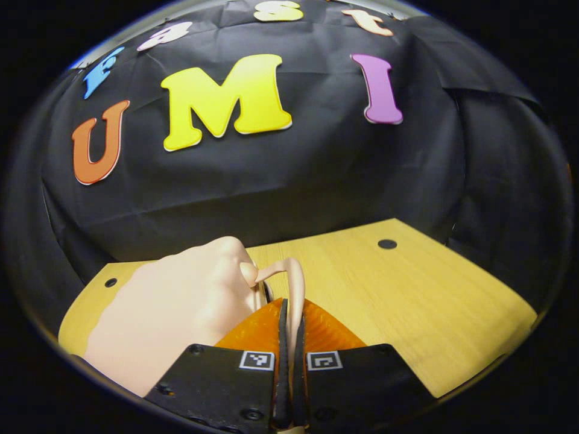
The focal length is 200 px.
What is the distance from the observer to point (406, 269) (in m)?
0.323

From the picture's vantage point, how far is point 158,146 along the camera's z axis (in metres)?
0.358

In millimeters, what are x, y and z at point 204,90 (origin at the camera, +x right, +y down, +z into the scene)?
(-211, -348, 330)

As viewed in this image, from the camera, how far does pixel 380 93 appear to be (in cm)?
39.8

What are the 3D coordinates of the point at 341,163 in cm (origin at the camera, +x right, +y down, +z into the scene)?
(12.9, -15.5, 45.2)

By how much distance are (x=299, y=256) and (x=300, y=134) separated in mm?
328

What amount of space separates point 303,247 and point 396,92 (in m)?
0.612

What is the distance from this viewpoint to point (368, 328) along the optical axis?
0.712 ft

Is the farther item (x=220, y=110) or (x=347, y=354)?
(x=220, y=110)

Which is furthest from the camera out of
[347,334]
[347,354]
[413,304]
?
[413,304]

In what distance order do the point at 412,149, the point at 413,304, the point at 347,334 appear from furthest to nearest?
the point at 412,149, the point at 413,304, the point at 347,334

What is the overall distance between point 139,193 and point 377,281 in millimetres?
601

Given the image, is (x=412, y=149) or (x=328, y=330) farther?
(x=412, y=149)

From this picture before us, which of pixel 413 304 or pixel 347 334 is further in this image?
pixel 413 304

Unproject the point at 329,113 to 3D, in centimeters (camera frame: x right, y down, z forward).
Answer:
(9.7, -29.4, 40.5)

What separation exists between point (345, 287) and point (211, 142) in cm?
44.8

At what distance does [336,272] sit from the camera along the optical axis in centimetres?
36.2

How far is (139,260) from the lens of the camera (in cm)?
44.1

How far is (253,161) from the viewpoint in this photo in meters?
0.416

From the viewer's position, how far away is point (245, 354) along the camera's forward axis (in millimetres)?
63

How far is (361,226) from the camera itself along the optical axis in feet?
1.751

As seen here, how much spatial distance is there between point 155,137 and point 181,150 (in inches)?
3.62

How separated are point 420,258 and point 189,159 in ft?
1.934
